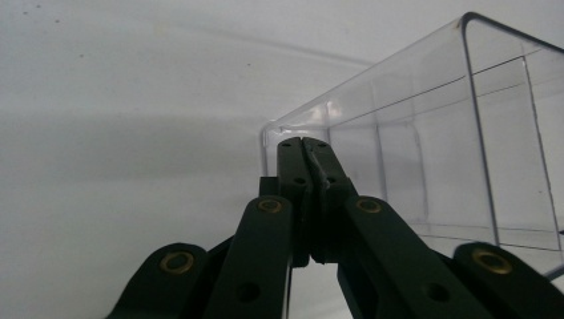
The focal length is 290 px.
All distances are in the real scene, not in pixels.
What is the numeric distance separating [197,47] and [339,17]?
0.101m

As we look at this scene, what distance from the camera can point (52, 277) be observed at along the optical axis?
0.102m

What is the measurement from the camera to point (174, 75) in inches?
5.23

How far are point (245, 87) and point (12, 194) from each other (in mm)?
103

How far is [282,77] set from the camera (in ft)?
0.528

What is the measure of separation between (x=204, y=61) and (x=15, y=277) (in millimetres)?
111

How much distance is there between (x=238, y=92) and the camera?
0.147m

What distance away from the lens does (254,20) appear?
158mm

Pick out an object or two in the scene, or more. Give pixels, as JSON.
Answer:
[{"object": "box", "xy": [431, 133]}]

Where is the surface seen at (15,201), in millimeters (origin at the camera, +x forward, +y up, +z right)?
(100, -15, -93)

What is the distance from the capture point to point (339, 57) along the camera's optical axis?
184mm

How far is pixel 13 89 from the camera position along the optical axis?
0.343 feet

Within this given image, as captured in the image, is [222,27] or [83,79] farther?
[222,27]

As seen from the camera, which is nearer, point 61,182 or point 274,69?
point 61,182

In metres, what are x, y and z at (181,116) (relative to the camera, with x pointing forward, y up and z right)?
(0.132, 0.020, -0.046)

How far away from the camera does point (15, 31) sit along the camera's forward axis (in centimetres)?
10.7

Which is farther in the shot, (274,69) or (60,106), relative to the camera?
(274,69)

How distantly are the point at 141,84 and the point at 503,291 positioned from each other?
0.138 meters
